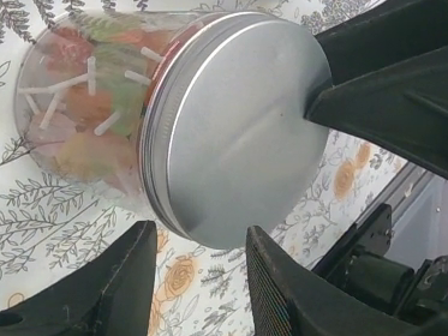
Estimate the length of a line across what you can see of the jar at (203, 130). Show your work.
True span: about 13.2 cm
Edge pixels: (19, 130), (327, 130)
Span in the image = 327 - 19 = 308 px
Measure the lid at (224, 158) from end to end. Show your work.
True span: about 7.8 cm
Edge pixels: (196, 240), (274, 17)
Span in the image = sqrt((274 - 196)^2 + (240 - 17)^2) = 236 px
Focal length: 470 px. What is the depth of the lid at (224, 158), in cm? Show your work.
Depth = focal length * true span / span in the image = 470 * 7.8 / 236 = 15.5 cm
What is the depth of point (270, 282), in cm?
9.8
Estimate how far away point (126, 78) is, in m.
0.15
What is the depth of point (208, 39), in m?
0.14
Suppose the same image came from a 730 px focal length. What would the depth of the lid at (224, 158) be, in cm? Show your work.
Depth = focal length * true span / span in the image = 730 * 7.8 / 236 = 24.1 cm
